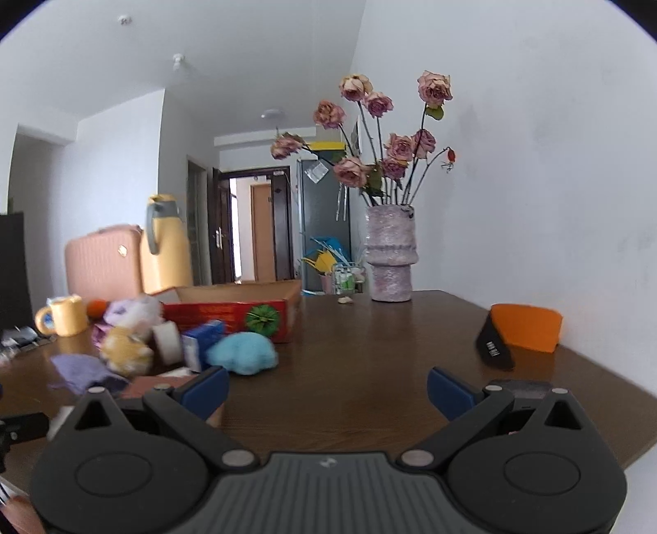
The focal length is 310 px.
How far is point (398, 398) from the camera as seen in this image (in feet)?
0.991

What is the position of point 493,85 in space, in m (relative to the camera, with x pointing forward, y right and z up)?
(0.465, 0.349, 0.446)

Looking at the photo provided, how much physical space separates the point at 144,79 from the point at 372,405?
11.534 ft

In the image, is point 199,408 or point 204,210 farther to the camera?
point 204,210

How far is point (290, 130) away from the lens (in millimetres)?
4361

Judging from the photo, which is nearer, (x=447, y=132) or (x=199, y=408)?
(x=199, y=408)

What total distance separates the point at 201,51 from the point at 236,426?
3037 millimetres

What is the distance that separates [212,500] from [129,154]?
3637mm

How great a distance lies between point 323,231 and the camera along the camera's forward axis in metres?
3.319

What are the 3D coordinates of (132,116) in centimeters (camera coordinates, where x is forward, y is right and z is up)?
(244.3, -220.4, 199.2)

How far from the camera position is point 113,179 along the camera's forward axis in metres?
2.560

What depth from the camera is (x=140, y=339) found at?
1.117 ft

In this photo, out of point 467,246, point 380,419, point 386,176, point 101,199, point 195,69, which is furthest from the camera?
point 101,199

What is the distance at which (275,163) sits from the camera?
4.711 meters

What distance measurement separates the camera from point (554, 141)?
347mm

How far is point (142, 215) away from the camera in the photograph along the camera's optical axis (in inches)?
105.28

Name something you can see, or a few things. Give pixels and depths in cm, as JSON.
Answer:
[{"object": "blue plush", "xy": [244, 353], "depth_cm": 36.8}]

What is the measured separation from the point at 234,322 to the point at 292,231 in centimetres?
467.4
